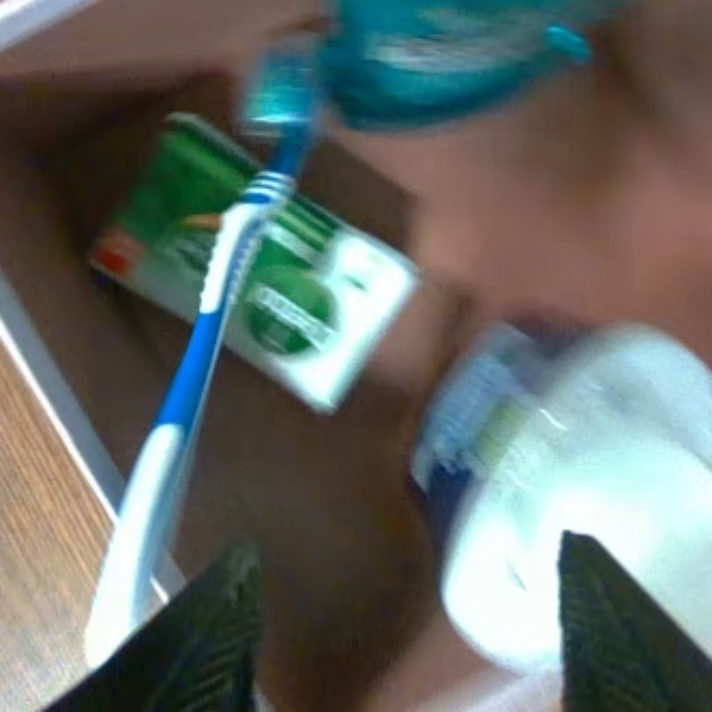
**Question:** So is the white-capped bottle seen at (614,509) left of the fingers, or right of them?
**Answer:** Relative to my fingers, the white-capped bottle seen at (614,509) is on my right.

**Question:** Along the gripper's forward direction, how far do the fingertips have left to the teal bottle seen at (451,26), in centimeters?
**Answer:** Moving straight along its axis, the tool tip reaches the level of the teal bottle seen at (451,26) after 8.4 centimeters.

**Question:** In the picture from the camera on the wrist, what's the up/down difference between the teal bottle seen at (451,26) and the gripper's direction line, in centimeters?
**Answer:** The vertical component of the teal bottle seen at (451,26)'s offset from the gripper axis, in the wrist image, is 6.7 centimeters up.

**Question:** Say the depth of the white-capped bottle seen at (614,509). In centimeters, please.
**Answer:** The range from the camera to the white-capped bottle seen at (614,509) is 13.2 centimeters.

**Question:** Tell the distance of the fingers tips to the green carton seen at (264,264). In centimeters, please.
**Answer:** Right now, the green carton seen at (264,264) is 13.2 centimeters from the gripper tips.

